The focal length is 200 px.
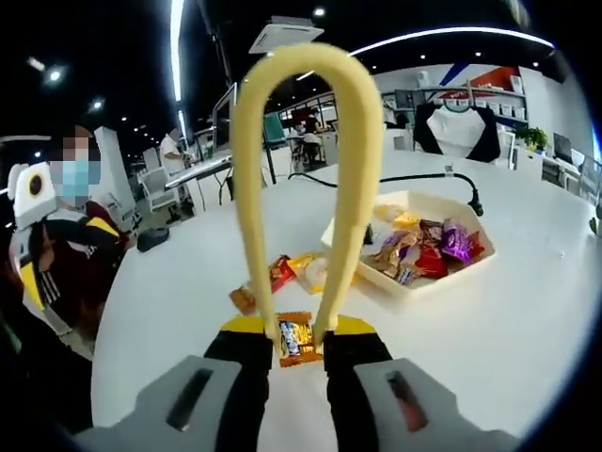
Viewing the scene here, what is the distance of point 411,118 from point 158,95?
524.5cm

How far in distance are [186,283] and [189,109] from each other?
5514mm

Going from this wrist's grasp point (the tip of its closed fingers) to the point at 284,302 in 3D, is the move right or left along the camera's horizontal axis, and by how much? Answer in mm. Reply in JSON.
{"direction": "left", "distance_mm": 25}

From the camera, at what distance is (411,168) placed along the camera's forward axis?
532 millimetres

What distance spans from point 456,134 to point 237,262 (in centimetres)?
101.3

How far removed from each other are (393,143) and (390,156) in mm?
2791

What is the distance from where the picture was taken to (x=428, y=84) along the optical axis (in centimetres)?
291.8

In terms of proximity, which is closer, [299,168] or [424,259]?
[424,259]

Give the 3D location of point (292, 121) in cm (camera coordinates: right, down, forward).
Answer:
(-16.9, -260.4, 455.2)

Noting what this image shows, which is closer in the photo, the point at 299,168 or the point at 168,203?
the point at 168,203

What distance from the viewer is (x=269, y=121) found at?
1587mm

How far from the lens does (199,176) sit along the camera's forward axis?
0.54 meters

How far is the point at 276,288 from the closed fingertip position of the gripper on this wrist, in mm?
77

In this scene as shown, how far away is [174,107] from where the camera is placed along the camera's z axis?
141.10 inches

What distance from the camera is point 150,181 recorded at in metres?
1.98

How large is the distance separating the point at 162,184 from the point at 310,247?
2616 millimetres

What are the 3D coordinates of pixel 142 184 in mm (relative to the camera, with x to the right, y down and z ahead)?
(-2055, -532, 1967)

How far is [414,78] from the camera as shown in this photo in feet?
10.43

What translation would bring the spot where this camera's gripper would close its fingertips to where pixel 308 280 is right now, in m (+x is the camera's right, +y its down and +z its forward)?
(-0.002, -0.001, 0.062)

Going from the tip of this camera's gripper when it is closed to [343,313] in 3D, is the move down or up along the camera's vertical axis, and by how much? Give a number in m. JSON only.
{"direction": "down", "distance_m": 0.022}

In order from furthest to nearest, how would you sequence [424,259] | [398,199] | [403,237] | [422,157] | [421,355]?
[422,157] → [398,199] → [403,237] → [424,259] → [421,355]

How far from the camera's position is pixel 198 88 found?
3260 mm

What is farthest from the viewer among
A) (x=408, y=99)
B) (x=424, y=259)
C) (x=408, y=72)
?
(x=408, y=72)

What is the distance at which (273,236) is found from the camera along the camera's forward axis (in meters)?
0.31

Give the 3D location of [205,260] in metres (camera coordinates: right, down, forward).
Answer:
(-0.144, 0.055, 0.280)

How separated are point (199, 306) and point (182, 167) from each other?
11.089ft

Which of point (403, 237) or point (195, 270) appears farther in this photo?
point (195, 270)
